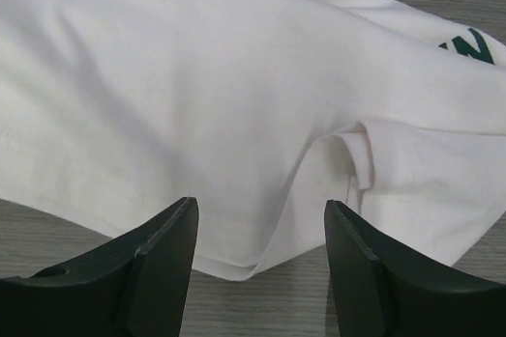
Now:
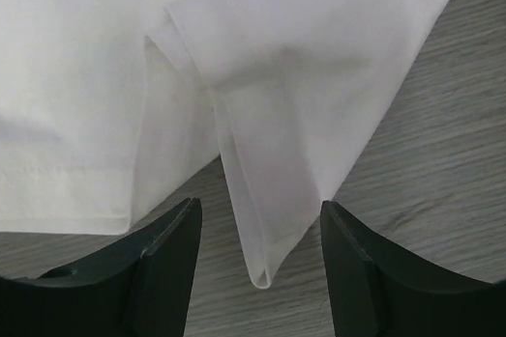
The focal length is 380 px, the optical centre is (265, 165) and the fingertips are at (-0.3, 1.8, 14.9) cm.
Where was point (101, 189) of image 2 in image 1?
[227, 236]
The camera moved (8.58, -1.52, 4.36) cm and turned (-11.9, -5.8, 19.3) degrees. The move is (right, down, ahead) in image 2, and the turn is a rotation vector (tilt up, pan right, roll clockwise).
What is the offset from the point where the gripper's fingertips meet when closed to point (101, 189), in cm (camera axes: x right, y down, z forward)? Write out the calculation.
Match in image 1: (227, 236)
Lens distortion: small
With the camera's turn undone = (227, 236) rotated by (11.9, 5.8, -19.3) degrees = (277, 160)
Parallax in x = 277 - 101 = 176 px
Pixels from centre = 277 - 265 = 12 px
Depth = (focal length * move right - pixels from centre * move ahead) / parallax = (380 * 8.58 - 12 * 4.36) / 176 = (3260.4 - 52.32) / 176 = 3208.08 / 176 = 18.2 cm
Right of the camera = (x - centre x) * depth / focal length = (101 - 265) * 18.2 / 380 = -7.9 cm
Down from the camera = (y - centre y) * depth / focal length = (189 - 165) * 18.2 / 380 = 1.1 cm
Offset = (right, down, depth) - fingertips = (-7.9, 1.1, 18.2) - (-0.3, 1.8, 14.9) = (-7.6, -0.7, 3.3) cm
Between the fingers? no
